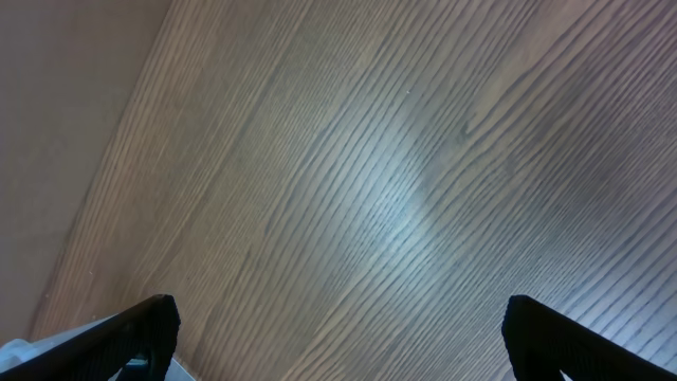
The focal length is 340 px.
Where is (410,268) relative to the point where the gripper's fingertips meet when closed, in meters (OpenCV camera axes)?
(0.077, 0.046, 0.254)

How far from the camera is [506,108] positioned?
31.1 cm

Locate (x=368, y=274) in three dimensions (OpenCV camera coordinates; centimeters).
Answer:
(3.5, 9.1, 36.4)

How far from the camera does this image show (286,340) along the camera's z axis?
0.402 meters

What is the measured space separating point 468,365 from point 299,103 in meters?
0.320

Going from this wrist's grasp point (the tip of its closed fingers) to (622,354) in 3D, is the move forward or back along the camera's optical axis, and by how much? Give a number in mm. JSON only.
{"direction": "back", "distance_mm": 33}

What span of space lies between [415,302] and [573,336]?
29.7 cm

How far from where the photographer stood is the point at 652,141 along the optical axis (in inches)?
10.96

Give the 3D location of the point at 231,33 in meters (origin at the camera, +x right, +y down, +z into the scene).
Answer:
(-0.120, -0.180, 0.394)

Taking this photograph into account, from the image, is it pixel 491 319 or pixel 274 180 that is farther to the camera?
pixel 274 180

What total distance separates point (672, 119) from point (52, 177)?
2.122 ft

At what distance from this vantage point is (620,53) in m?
0.281

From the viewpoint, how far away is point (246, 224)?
40.7 centimetres

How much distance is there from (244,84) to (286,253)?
200 mm

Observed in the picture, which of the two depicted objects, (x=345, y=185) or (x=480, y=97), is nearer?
(x=480, y=97)

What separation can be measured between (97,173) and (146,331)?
49.3 centimetres

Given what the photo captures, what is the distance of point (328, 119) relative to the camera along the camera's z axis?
36.5 cm

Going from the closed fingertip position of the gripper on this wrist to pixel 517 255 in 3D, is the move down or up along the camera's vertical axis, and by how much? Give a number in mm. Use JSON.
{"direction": "down", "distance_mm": 27}

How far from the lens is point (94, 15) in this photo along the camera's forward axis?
357 mm

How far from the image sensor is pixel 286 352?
403 mm

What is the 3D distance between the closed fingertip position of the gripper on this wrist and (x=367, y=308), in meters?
0.289

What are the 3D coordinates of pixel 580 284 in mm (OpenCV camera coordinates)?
(218, 85, 302)

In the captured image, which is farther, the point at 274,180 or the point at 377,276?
the point at 274,180

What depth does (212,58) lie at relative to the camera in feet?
1.328

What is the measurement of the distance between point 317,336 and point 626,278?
0.300m
